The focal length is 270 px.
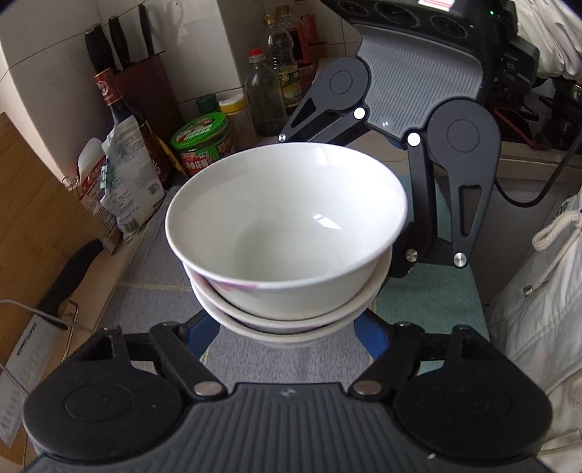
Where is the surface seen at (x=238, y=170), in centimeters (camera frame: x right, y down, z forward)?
(-2.8, -4.2, 15.0)

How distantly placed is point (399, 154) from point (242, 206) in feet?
1.106

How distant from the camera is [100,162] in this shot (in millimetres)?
352

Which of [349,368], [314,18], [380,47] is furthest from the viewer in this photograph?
[314,18]

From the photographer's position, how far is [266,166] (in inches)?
6.09

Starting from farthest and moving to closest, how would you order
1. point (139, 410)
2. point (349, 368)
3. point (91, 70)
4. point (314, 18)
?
point (314, 18)
point (91, 70)
point (349, 368)
point (139, 410)

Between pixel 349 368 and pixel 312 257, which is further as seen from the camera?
pixel 349 368

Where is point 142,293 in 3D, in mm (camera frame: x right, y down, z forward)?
(-181, 61, 299)

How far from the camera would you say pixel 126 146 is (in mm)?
338

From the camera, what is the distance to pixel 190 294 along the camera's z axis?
0.944 ft

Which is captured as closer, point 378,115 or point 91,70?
point 378,115

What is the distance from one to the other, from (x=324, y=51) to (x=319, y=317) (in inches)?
32.35

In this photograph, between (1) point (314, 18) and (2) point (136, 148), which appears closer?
(2) point (136, 148)

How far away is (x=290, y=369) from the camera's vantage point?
21.6 centimetres

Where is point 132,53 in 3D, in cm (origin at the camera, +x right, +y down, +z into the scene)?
(-30.3, -37.2, 36.6)

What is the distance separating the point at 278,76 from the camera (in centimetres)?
42.9

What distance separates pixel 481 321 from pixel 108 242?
490mm

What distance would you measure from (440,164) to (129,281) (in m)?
0.362

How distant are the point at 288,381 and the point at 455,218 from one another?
179 mm

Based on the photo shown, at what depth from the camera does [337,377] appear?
8.05 inches

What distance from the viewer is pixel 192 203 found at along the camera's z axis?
0.132 meters

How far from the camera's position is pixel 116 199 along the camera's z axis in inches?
13.41

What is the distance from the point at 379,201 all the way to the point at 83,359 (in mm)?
143
